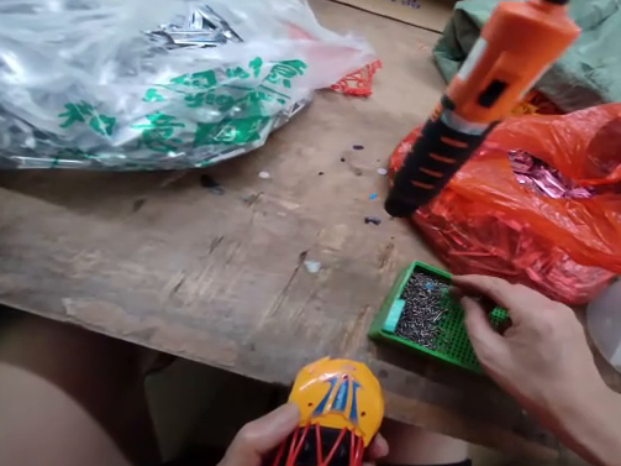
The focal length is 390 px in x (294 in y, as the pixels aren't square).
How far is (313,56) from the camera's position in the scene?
36.4 centimetres

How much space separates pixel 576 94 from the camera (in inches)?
16.01

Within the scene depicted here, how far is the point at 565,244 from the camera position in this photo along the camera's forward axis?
0.289 metres

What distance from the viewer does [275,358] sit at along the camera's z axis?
13.26 inches

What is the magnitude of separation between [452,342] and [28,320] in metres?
0.337

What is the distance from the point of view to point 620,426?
0.235 meters

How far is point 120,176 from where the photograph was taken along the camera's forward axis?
1.313 ft

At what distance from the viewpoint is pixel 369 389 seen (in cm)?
30.5

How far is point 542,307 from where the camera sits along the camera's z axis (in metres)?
0.259

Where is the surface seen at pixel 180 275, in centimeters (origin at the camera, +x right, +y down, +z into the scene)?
(-9.8, 4.1, 36.2)

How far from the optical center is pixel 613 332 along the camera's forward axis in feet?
1.217

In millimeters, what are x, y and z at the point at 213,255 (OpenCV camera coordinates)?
(-77, 21, 372)

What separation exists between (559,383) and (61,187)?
434mm

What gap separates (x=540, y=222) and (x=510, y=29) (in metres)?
0.244

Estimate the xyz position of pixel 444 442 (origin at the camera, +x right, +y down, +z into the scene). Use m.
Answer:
(0.140, 0.273, 0.425)
